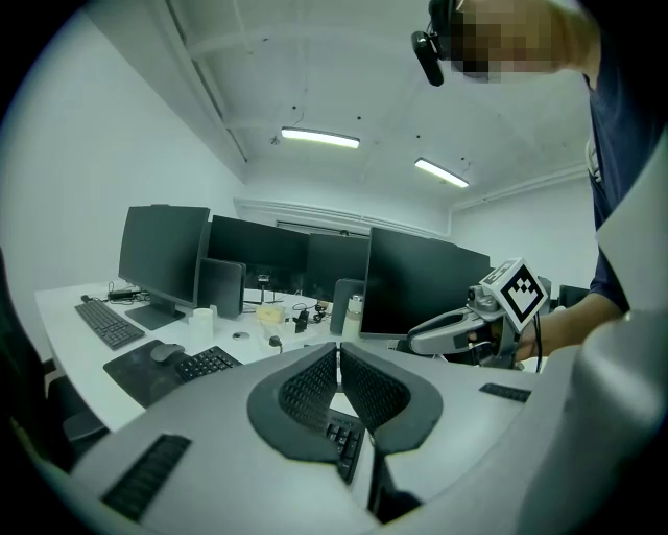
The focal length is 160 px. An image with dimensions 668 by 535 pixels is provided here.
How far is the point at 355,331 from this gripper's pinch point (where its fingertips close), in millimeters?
477

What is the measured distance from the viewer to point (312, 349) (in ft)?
0.30

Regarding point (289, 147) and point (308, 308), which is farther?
point (289, 147)

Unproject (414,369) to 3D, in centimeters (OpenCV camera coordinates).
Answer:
(3.9, 5.0, 6.5)

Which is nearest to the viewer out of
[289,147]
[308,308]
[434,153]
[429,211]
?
[308,308]

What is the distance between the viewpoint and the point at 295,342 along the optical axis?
514 millimetres

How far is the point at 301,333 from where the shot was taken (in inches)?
22.63

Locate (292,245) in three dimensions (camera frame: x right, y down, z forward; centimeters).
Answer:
(-25.1, -12.8, 90.7)

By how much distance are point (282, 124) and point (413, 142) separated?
237.3 cm

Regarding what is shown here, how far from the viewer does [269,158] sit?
10.279 feet

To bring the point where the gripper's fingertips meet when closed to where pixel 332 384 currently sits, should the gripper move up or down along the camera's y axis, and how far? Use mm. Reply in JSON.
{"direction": "down", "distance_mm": 25}

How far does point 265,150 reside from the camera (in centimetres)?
296.2

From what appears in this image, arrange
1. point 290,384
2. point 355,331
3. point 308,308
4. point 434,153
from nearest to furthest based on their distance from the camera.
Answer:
1. point 290,384
2. point 355,331
3. point 308,308
4. point 434,153

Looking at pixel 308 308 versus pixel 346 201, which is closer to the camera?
pixel 308 308

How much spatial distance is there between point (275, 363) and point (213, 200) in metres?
3.14

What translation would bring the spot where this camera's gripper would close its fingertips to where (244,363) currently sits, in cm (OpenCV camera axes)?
(-26.8, 22.4, 26.6)

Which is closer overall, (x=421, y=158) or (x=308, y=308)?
(x=308, y=308)

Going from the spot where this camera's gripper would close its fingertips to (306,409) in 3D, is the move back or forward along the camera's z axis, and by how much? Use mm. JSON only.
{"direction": "back", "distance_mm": 44}

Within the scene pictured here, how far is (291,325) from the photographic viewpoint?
1.841 ft

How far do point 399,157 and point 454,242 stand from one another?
2.42 m

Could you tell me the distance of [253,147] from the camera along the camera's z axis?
2854 millimetres

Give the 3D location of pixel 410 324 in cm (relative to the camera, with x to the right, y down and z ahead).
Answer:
(22.6, 17.3, 43.1)

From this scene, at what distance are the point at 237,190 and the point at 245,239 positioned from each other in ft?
10.29

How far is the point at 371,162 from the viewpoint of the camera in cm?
301.5

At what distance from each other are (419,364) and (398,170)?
4017 mm

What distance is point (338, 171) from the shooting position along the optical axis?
128.00 inches

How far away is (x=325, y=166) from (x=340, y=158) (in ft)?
1.34
